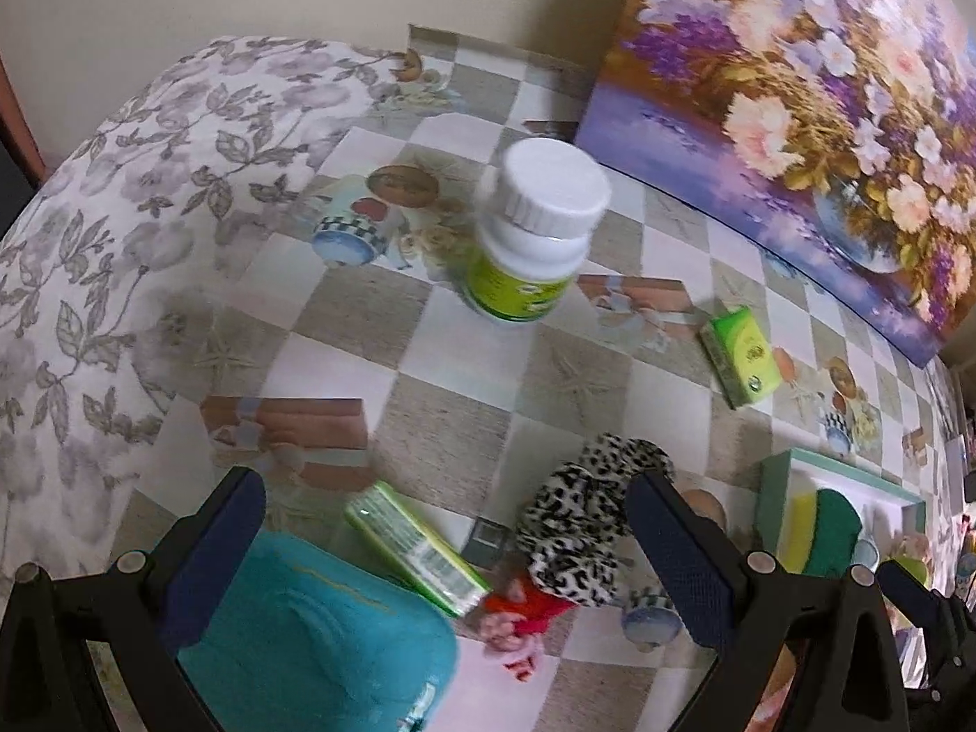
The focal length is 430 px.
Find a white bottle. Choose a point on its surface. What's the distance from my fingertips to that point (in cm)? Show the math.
Where the fingertips would meet: pixel (441, 460), depth ≈ 13.1 cm
White bottle: pixel (543, 211), depth ≈ 16.4 cm
Ahead = object depth - fingertip depth = 16.4 - 13.1 = 3.3 cm
Right of the fingertips ≈ 4.1 cm
Down from the fingertips ≈ -9.1 cm
Total distance = sqrt(ahead^2 + right^2 + down^2) = sqrt(3.3^2 + 4.1^2 + (-9.1)^2) = 10.5 cm
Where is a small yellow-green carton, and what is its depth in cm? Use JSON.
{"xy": [740, 352], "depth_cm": 23.9}
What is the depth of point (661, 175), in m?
0.316
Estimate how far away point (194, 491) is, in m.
0.192
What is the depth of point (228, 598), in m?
0.103
